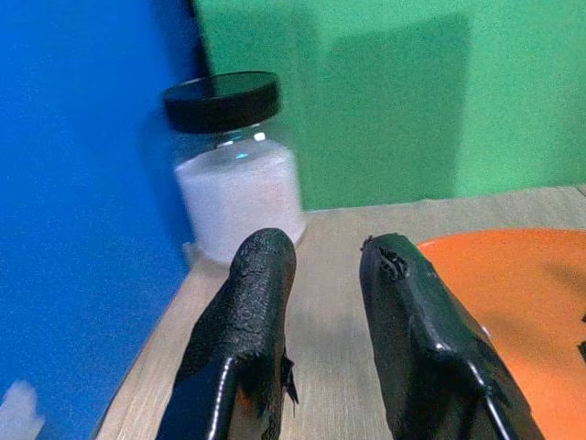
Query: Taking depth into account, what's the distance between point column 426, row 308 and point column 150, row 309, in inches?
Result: 11.1
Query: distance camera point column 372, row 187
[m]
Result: 0.398
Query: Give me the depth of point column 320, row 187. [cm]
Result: 39.9
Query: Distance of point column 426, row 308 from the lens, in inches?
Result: 2.5
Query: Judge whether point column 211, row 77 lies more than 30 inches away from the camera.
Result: No
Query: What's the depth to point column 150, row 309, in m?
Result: 0.302
